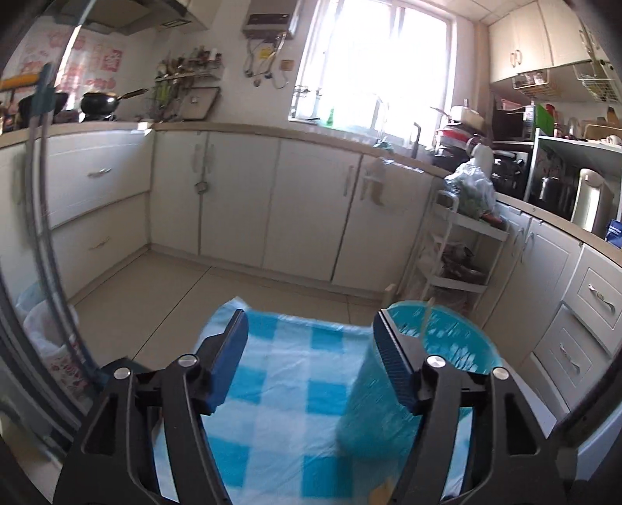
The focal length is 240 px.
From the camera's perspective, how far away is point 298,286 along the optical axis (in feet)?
4.235

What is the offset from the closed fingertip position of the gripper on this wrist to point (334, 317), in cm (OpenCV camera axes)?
(11.9, 27.7, 98.5)

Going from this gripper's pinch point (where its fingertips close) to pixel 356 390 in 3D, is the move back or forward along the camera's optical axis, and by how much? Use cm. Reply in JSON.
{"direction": "forward", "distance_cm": 5.7}

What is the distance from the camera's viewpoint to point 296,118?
1.455 m

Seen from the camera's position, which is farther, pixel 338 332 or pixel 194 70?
pixel 194 70

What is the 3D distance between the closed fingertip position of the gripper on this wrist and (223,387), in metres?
0.066

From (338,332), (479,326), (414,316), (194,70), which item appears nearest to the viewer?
(414,316)

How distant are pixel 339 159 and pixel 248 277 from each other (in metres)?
0.774

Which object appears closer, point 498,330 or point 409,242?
point 498,330

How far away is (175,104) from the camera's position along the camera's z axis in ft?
4.067

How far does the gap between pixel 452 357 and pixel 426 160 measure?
5.331ft

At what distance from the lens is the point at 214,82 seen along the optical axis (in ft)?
4.234

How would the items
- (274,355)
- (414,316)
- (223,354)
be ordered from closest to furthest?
(223,354), (414,316), (274,355)

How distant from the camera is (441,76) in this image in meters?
1.252

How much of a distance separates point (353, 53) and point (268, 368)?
75.40 inches

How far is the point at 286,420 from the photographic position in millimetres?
228

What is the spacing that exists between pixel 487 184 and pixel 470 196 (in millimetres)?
97

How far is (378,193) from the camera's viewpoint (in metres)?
0.980

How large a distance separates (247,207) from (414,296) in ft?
2.974

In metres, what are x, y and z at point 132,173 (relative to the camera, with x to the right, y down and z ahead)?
(-0.884, -0.394, 0.906)

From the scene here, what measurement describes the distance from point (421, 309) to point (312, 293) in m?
1.066

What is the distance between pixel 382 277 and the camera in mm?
1218

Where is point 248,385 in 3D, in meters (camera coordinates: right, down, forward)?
(-0.077, 0.168, 0.263)

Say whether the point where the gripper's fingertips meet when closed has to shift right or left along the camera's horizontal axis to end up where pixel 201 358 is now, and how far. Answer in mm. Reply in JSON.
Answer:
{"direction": "left", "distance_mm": 40}

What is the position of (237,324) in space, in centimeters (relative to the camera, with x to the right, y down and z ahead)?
(-3.2, 3.2, 10.1)

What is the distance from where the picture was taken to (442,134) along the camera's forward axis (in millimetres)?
1171
